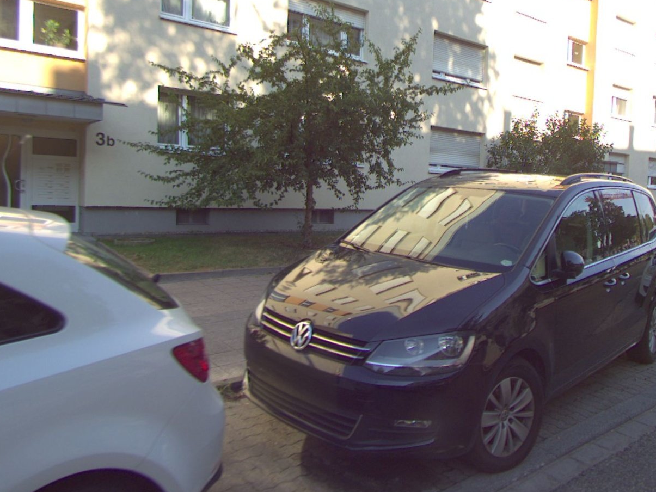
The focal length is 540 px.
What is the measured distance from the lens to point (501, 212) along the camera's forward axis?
569 cm

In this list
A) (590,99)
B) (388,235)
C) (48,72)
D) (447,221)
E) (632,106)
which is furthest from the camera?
(632,106)

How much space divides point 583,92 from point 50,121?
18.7m

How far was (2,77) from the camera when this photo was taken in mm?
10421

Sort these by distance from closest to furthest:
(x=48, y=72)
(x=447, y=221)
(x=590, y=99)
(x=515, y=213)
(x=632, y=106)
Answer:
(x=447, y=221) < (x=515, y=213) < (x=48, y=72) < (x=590, y=99) < (x=632, y=106)

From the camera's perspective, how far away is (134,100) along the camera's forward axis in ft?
37.3

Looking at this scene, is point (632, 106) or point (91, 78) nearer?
point (91, 78)

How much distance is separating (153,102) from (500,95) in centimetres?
1125

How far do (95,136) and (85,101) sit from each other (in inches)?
49.3

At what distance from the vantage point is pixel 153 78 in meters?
11.5

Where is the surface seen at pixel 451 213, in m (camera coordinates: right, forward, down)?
(1.16, 4.98, -0.29)

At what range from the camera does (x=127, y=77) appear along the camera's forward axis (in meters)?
11.3

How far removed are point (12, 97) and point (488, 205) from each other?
8.38 meters

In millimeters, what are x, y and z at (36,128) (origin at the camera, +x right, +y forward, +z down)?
(-5830, 11149, -2291)

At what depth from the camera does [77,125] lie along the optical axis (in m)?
11.3

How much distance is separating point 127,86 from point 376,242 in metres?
8.93

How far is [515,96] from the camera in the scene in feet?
58.7

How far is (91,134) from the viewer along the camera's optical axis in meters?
11.0

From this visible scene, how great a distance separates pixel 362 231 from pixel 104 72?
8850 mm

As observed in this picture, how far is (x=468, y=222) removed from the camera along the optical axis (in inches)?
197

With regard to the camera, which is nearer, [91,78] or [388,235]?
[388,235]

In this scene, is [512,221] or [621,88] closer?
[512,221]

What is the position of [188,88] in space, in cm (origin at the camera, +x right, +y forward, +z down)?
(-311, 1211, -338)
